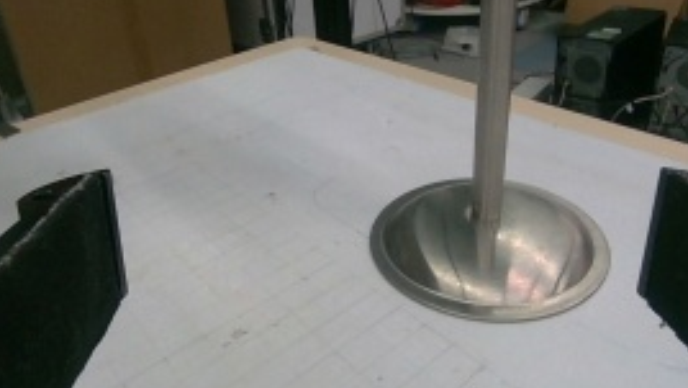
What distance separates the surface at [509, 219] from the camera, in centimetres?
~37.1 cm.

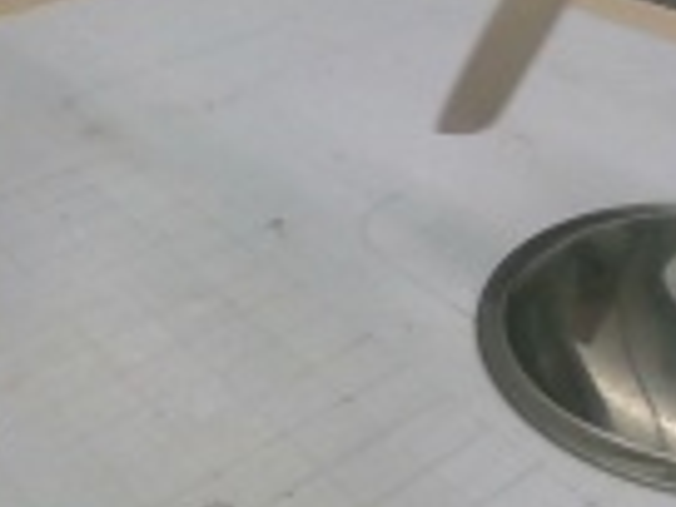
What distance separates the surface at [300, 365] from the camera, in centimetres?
~35.1 cm.

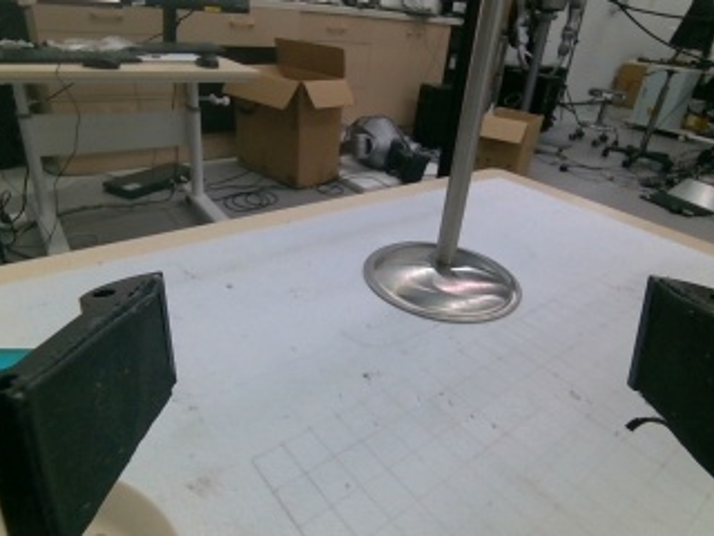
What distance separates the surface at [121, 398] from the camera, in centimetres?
~7.5 cm.

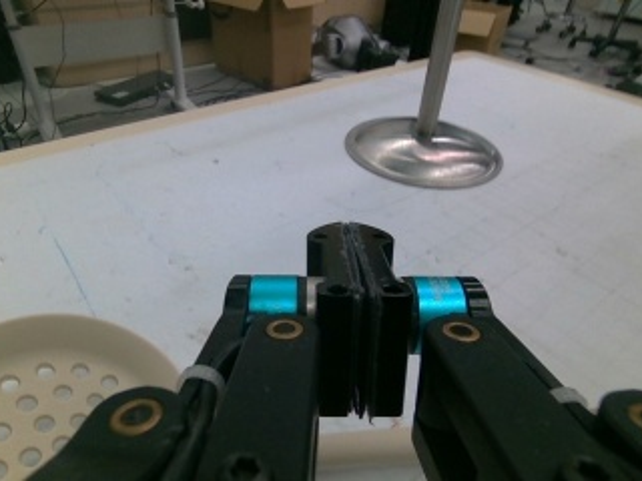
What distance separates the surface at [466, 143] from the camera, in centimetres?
~43.3 cm.

